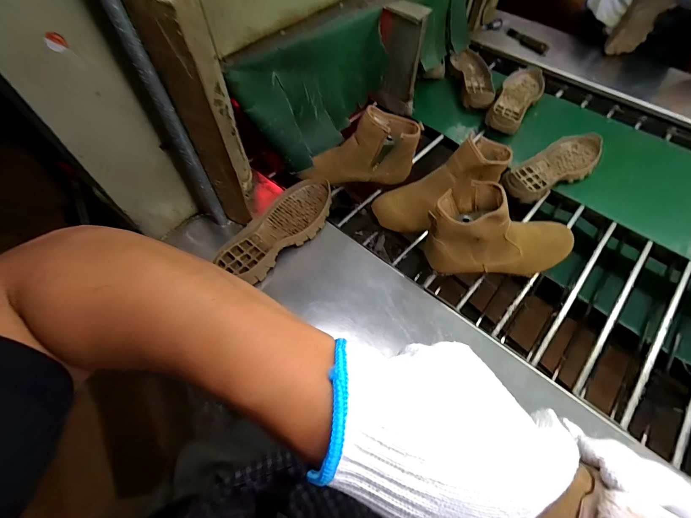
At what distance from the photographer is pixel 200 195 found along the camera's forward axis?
0.561m

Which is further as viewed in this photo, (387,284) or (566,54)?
(566,54)

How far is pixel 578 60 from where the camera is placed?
1.007 metres

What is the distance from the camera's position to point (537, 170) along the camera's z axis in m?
0.700

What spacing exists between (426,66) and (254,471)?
3.193 ft

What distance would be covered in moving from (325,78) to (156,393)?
36.02 inches

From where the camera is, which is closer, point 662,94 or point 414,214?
point 414,214

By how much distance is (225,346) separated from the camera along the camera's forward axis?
174 mm

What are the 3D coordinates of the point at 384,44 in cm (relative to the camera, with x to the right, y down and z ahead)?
(8.6, -47.8, 71.2)

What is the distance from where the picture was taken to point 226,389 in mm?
168

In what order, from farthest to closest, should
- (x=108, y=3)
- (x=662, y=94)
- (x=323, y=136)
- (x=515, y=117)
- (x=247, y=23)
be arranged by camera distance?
(x=662, y=94), (x=515, y=117), (x=323, y=136), (x=247, y=23), (x=108, y=3)

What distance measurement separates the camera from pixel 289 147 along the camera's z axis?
62.9 centimetres

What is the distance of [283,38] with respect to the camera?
54.8 centimetres

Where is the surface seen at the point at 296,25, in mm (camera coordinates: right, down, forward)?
(-85, -404, 552)

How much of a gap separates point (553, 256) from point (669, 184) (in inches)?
19.96

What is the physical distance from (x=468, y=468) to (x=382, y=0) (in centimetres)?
83.9

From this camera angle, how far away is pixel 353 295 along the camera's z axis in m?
0.543

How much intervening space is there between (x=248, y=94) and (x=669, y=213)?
1010 mm

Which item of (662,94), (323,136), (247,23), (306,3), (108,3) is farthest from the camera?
(662,94)

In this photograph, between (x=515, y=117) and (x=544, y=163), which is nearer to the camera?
(x=544, y=163)

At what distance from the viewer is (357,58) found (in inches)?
26.77

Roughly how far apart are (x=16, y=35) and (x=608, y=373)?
1321 millimetres

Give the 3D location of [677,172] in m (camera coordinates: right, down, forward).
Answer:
(0.796, -0.208, 0.768)
